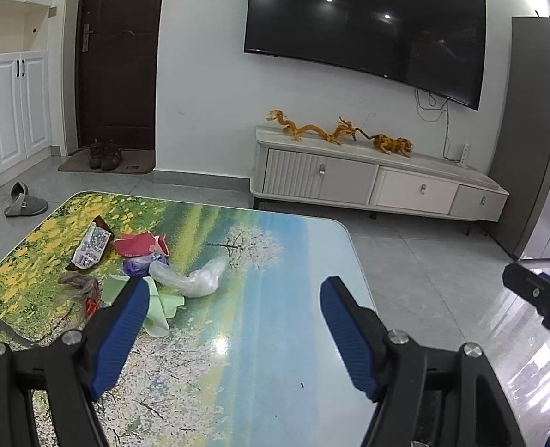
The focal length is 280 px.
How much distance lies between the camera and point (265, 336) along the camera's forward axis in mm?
312

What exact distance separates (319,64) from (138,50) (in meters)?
1.424

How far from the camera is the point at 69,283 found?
0.970ft

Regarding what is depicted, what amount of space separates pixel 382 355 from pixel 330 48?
1535 millimetres

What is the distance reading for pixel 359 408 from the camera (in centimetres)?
24.1

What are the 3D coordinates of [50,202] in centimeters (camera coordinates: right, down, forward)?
(-127.1, -9.9, 124.2)

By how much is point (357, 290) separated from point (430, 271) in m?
1.103

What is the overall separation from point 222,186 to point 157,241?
52.70 inches

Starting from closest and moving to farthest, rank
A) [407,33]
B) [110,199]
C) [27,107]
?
[110,199], [407,33], [27,107]

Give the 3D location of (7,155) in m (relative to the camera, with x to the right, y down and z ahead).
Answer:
(-1.828, -0.446, 1.260)

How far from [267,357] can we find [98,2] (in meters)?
2.629

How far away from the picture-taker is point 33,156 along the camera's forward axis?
157.4 cm

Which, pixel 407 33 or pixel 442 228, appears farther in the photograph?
pixel 442 228

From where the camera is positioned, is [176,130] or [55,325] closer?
[55,325]

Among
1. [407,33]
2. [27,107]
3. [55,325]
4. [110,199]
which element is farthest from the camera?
[27,107]

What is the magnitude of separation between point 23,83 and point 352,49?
2.199m

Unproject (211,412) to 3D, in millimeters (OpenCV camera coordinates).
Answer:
(-52, 179, 220)

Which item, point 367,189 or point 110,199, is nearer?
point 110,199

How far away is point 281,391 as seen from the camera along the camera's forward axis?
0.253 m

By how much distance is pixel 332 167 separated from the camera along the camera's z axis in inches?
53.32

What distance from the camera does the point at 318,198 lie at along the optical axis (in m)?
1.438

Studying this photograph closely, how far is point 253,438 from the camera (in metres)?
0.203

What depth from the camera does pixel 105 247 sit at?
1.218 feet
